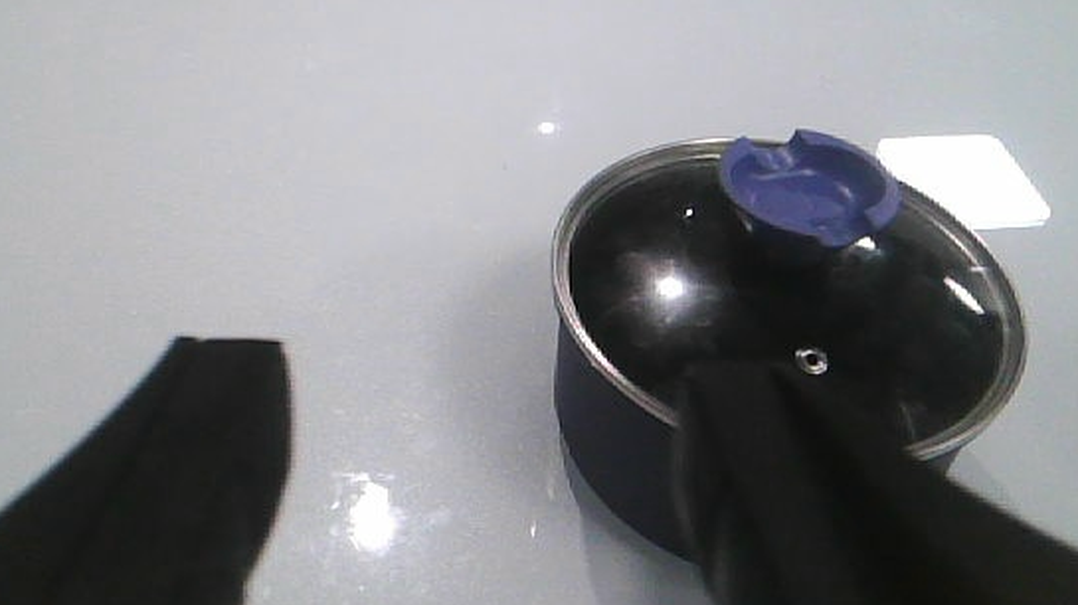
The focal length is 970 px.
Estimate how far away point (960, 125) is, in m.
0.60
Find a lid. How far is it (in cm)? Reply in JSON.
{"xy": [904, 313], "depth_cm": 36.3}
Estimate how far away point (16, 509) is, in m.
0.08
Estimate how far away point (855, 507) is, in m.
0.08
